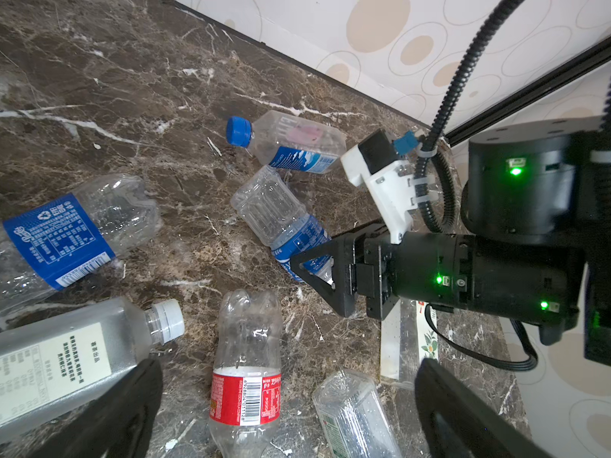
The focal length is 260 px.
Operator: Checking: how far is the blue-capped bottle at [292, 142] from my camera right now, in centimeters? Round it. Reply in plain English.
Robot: Relative to the camera, the blue-capped bottle at [292, 142] sits at a depth of 31 cm.
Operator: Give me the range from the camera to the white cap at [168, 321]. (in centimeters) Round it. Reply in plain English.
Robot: The z-distance from the camera to the white cap at [168, 321] is 20 cm.
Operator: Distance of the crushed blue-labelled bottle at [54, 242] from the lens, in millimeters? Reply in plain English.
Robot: The crushed blue-labelled bottle at [54, 242] has a depth from the camera of 159 mm.
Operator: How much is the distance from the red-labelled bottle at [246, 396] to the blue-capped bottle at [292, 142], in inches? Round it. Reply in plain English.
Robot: The vector from the red-labelled bottle at [246, 396] to the blue-capped bottle at [292, 142] has a length of 10 in.
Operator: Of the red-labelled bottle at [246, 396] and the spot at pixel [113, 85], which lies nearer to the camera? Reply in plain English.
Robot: Of the two, the red-labelled bottle at [246, 396] and the spot at pixel [113, 85], the one nearest the camera is the red-labelled bottle at [246, 396].
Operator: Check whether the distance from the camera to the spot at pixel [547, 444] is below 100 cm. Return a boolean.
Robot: true
